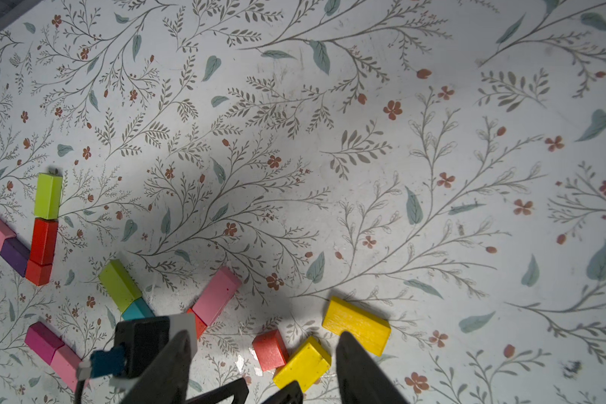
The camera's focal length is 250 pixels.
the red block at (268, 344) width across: 0.03 m
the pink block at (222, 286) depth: 0.29 m
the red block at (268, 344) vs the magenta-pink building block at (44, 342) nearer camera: the red block
